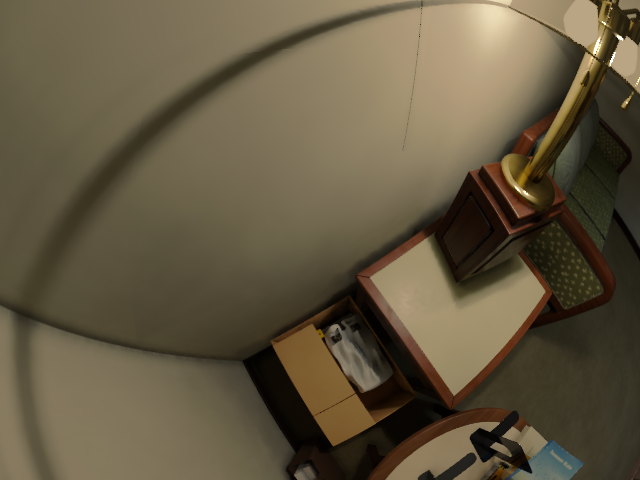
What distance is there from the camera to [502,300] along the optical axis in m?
0.616

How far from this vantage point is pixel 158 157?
188mm

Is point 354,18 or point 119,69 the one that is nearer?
point 119,69

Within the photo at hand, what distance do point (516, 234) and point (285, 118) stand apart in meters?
0.509

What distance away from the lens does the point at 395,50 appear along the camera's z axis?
223 millimetres

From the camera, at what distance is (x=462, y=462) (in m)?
0.405

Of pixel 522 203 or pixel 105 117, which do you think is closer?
pixel 105 117

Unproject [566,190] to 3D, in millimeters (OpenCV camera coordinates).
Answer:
(1009, -203, 619)

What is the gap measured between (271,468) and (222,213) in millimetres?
825

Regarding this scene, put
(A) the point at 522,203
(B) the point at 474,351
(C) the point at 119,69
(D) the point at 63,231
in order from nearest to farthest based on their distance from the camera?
(C) the point at 119,69 → (D) the point at 63,231 → (A) the point at 522,203 → (B) the point at 474,351

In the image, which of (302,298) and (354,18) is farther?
(302,298)

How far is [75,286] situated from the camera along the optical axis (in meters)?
0.212

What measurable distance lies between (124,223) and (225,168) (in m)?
0.135

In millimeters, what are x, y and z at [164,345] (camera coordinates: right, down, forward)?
(-385, 261, 480)

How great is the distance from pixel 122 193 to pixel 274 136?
175 millimetres

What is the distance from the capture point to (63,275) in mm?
188

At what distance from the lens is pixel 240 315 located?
0.576 metres

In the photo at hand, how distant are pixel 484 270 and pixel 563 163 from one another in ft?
1.727

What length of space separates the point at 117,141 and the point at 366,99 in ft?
0.920

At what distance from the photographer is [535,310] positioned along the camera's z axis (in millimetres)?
575

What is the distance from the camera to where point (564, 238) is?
56.6cm

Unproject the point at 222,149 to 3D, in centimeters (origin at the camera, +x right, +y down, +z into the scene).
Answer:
(-10.0, -9.3, 22.6)

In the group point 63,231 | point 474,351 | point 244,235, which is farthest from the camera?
point 474,351
